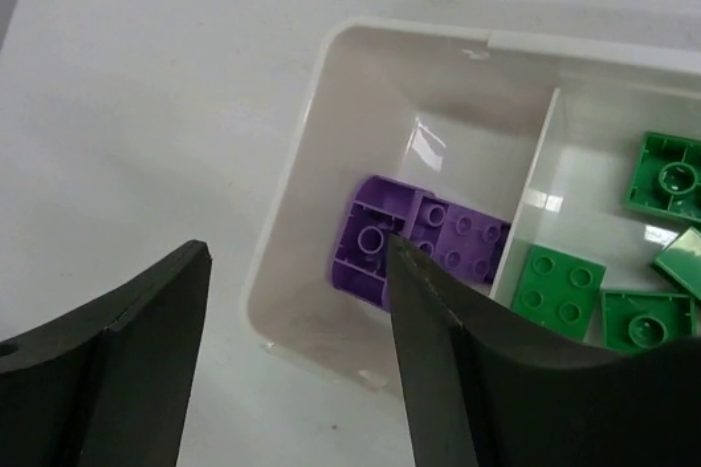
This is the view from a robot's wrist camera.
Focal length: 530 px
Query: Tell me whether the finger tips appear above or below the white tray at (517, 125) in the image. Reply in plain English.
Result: The finger tips appear below the white tray at (517, 125) in the image.
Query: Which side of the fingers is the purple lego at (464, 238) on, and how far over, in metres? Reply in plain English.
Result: Centering the tool tip on the purple lego at (464, 238) calls for a sideways translation of 0.072 metres right.
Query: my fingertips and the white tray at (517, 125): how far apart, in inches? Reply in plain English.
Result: From the end effector fingertips to the white tray at (517, 125) it is 6.3 inches.
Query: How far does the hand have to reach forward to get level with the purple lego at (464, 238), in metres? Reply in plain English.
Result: Ignoring sideways offset, the purple lego at (464, 238) is ahead of the fingertips along the gripper's pointing direction by 0.049 metres.
